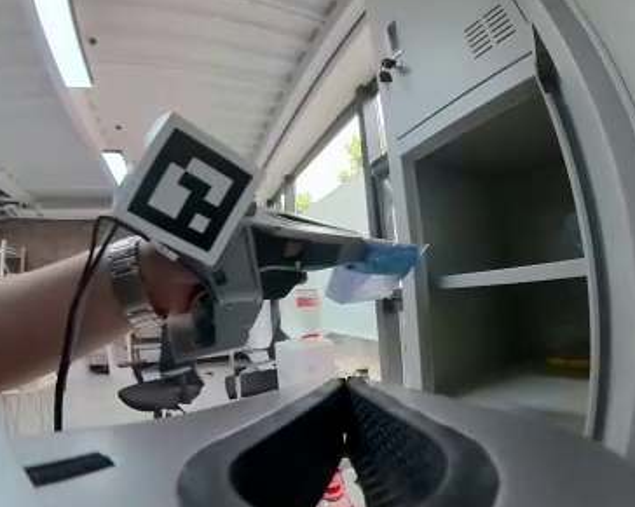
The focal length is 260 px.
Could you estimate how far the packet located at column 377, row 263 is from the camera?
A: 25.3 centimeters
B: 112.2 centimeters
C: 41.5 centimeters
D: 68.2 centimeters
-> A
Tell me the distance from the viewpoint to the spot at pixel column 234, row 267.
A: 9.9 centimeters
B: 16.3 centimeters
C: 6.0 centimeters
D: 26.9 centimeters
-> B
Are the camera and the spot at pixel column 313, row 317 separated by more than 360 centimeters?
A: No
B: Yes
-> A
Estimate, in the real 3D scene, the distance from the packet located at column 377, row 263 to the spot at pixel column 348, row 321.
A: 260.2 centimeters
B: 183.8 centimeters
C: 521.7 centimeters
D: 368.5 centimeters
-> B
